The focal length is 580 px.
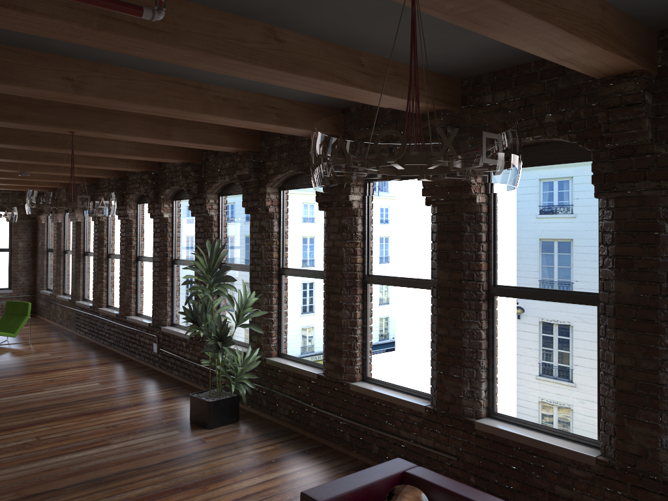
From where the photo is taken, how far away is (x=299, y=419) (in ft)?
20.5

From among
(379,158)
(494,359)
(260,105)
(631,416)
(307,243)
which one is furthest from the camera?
(307,243)

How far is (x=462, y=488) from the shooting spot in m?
3.52

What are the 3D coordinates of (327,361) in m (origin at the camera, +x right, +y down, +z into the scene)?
(-0.06, 1.40, 5.91)

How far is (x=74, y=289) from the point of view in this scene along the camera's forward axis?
12.5 metres

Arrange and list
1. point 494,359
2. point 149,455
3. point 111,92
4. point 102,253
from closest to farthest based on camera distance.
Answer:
point 111,92, point 494,359, point 149,455, point 102,253

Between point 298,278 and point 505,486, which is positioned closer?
point 505,486

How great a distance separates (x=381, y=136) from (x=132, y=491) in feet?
14.0

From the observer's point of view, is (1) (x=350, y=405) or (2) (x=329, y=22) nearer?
(2) (x=329, y=22)

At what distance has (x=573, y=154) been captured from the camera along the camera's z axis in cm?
412

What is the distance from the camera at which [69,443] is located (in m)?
5.87

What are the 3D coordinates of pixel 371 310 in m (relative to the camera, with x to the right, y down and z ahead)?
(0.37, 0.86, 5.68)

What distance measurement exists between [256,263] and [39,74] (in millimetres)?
3527

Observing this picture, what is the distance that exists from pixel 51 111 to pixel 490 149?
476 cm

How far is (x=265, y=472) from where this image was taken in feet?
17.0

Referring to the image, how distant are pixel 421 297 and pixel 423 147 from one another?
3505mm

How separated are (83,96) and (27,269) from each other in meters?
12.5

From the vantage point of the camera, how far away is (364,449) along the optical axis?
5.47m

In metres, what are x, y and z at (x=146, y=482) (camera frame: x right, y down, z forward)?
(-1.61, 2.22, 4.97)

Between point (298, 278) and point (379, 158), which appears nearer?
point (379, 158)

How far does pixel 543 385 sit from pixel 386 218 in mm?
2082

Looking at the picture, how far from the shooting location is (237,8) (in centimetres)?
321

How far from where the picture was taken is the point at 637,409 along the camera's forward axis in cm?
361
